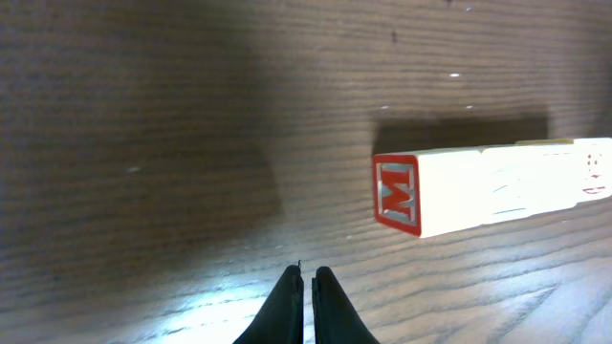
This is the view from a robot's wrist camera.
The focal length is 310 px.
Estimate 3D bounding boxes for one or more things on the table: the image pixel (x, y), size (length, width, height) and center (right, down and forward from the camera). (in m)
1. white letter block: [438, 191], [0.030, 0.030, 0.030], [0.046, 0.006, 0.125] m

